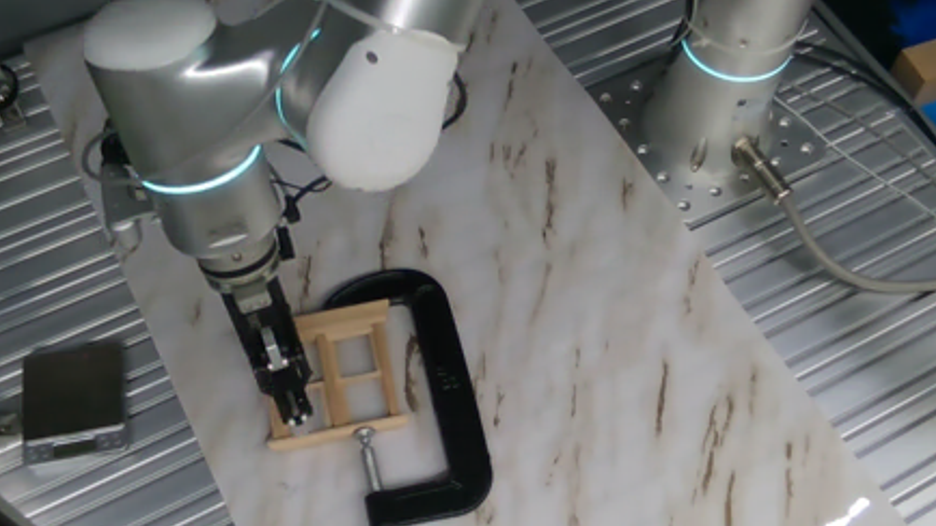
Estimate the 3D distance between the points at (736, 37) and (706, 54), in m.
0.047
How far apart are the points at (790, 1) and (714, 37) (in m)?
0.088
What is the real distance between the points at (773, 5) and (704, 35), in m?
0.089
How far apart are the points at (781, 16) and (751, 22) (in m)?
0.030
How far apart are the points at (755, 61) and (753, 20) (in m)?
0.061
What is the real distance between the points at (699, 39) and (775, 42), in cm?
7.9
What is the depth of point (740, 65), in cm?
105.6
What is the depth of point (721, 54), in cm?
105.3
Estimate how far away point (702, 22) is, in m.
1.043
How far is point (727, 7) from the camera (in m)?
1.001
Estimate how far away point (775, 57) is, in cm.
105.3
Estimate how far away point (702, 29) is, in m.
1.048
